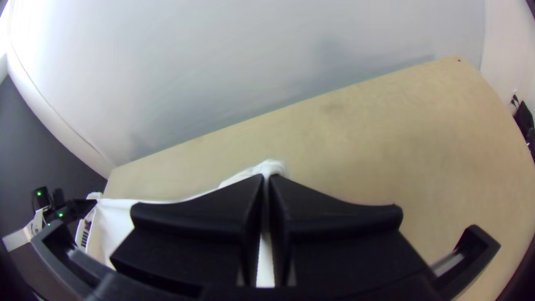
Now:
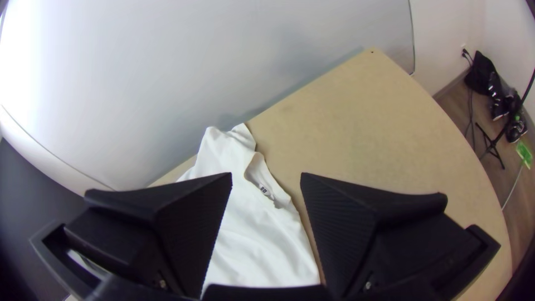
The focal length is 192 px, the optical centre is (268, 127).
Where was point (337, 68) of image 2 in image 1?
[408, 70]
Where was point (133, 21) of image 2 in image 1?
out of view
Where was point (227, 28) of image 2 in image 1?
out of view
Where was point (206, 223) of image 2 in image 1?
on the gripper
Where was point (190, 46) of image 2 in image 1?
out of view
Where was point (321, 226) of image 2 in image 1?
on the gripper
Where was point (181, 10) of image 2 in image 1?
out of view
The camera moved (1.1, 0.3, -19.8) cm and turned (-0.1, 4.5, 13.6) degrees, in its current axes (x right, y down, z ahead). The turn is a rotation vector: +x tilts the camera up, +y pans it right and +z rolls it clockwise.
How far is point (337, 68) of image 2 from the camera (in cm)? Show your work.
Match in image 1: (408, 70)
Lens distortion: too large to triangulate
Estimated depth: about 48.1 cm
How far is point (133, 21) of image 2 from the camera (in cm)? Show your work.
Match in image 1: out of view, so can't triangulate
Estimated depth: about 36.0 cm
